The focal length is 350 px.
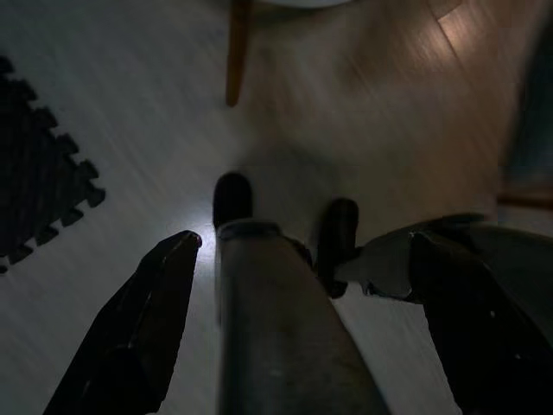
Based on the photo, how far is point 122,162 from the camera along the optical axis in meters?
0.562

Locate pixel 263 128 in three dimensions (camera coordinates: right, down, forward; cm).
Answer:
(-2.8, -13.4, 60.7)

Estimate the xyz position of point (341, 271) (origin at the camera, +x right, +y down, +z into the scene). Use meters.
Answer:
(0.089, 0.094, 0.501)

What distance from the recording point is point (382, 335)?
2.108 ft

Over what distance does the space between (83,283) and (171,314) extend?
584 mm

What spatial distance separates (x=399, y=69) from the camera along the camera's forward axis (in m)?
0.618

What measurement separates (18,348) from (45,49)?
0.471 metres

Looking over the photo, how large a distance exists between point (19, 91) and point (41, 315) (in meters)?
0.351

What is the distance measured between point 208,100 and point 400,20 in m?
0.359

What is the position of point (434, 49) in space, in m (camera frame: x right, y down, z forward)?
(0.274, -0.277, 0.619)

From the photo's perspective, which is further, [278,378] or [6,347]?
[6,347]

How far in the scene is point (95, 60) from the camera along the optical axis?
0.539m

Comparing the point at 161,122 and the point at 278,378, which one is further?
the point at 161,122

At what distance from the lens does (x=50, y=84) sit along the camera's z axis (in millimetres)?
531

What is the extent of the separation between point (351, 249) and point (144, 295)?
1.662 feet

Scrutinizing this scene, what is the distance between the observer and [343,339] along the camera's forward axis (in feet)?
0.486

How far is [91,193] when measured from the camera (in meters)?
0.553

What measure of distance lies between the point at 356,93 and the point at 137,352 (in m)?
0.621

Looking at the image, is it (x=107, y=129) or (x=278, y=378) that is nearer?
(x=278, y=378)

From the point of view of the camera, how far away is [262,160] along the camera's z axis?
2.016 feet

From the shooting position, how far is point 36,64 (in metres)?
0.525
